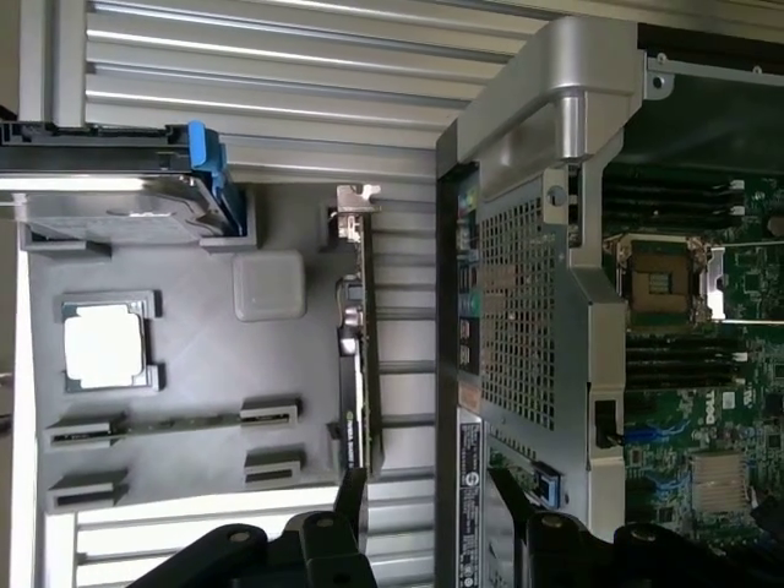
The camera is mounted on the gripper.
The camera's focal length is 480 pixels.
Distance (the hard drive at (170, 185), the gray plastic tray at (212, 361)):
0.164 meters.
